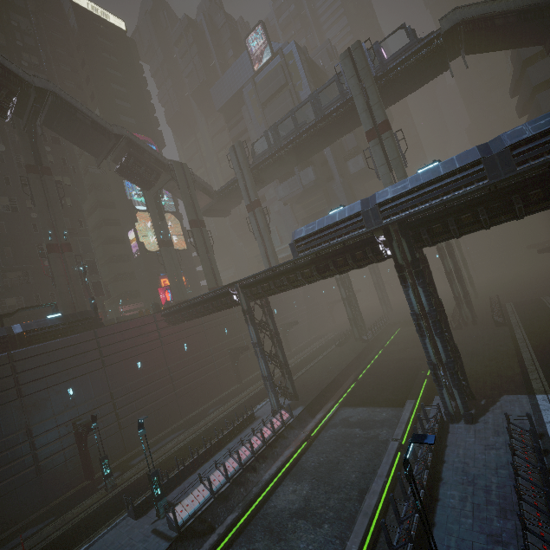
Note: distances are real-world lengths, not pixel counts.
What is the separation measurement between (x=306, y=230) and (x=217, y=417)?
21118mm

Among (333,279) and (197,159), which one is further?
(197,159)

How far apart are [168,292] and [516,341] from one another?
43.4 m

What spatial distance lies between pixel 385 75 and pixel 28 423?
42.8 m

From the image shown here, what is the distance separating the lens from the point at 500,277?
54.8 meters

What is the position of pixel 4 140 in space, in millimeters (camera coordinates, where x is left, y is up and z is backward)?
(33575, 16675, -34520)

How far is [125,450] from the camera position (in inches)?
1013

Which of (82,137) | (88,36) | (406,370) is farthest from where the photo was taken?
(88,36)

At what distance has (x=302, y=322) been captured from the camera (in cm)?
5260

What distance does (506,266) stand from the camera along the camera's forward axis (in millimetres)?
58768

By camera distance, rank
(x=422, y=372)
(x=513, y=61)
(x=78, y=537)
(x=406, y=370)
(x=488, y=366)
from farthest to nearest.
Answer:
(x=513, y=61)
(x=406, y=370)
(x=422, y=372)
(x=488, y=366)
(x=78, y=537)

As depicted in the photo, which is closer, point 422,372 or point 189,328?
point 422,372

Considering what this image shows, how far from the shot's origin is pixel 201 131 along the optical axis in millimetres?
76601

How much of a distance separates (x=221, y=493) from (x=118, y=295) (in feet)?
118

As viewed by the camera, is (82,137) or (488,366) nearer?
(488,366)

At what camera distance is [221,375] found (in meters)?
35.9

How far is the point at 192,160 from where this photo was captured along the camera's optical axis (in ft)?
259

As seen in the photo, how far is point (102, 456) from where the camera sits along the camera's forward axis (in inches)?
800

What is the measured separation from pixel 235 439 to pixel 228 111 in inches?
2389

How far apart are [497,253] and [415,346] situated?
4156 centimetres

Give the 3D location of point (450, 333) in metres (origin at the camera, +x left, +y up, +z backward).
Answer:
(-11.24, -3.77, -17.69)

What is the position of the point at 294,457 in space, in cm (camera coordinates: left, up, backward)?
(-136, -1244, -1884)

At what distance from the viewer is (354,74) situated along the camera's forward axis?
26.1 m
